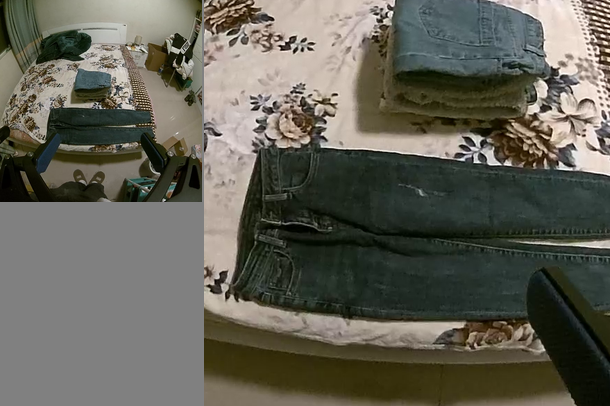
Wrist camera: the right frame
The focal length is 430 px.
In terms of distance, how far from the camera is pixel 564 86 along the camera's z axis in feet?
3.043

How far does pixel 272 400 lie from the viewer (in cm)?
102.3

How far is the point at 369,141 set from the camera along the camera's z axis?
83.2 cm

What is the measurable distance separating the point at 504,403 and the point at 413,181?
0.716 m

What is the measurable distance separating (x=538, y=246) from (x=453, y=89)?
334mm

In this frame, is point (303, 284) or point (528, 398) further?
point (528, 398)

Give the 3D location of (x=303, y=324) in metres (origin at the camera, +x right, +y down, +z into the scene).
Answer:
(-0.176, 0.218, 0.715)

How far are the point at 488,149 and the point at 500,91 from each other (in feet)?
0.406

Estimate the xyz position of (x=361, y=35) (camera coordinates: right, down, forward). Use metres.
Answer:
(-0.103, -0.400, 0.958)

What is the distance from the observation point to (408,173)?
799 mm

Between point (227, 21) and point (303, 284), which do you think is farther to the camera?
point (227, 21)

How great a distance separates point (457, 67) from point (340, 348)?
56.0 cm

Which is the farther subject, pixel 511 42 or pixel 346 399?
pixel 346 399

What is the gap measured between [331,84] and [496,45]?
0.366 metres

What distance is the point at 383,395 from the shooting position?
1.061m

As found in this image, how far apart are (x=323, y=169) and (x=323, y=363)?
58.5 centimetres

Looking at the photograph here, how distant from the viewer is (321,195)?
0.766 meters

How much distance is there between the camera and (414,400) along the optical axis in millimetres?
1062

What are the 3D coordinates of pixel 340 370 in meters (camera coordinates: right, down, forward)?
(-0.165, 0.455, 1.078)

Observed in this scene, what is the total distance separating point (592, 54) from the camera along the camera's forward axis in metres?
0.986

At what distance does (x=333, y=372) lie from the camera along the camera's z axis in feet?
3.520
